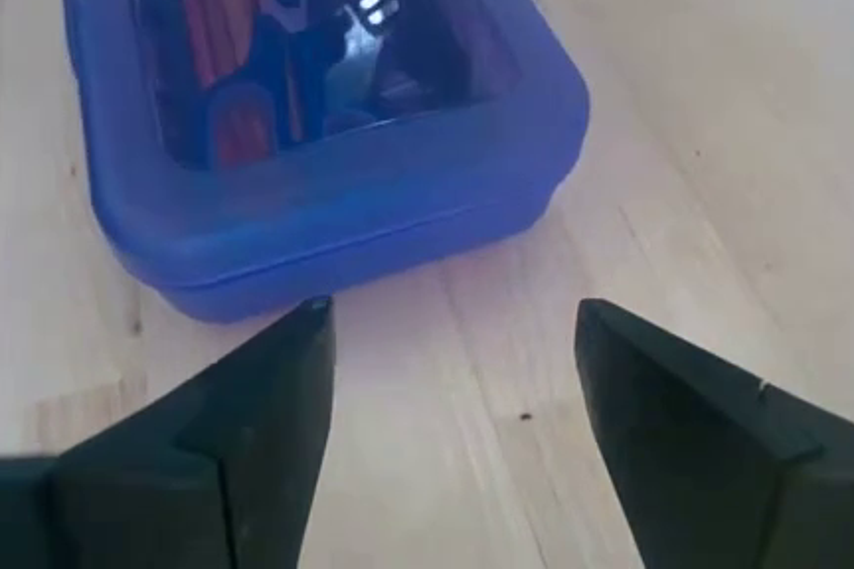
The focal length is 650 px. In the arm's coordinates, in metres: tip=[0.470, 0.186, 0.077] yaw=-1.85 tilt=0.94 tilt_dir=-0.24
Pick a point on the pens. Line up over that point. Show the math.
Pens: at (220, 32)
Spot straight below the gripper: (462, 441)
Error right in the image ≈ -0.080 m
Error up in the image ≈ 0.131 m
Image right, in the arm's axes = (cos(yaw), sin(yaw)) = (cos(-1.85), sin(-1.85)) = (-0.276, -0.961)
Image up, in the arm's axes = (-sin(yaw), cos(yaw)) = (0.961, -0.276)
Move = error right × image right + error up × image up = -0.080 × (-0.276, -0.961) + 0.131 × (0.961, -0.276) = (0.148, 0.041) m
Goal = tip + move = (0.470, 0.186) + (0.148, 0.041) = (0.618, 0.227) m
Length of the move = √(0.148² + 0.041²) = 0.154 m
Lined up before moving (within 0.02 m)? 0.154 ≥ 0.02, so no
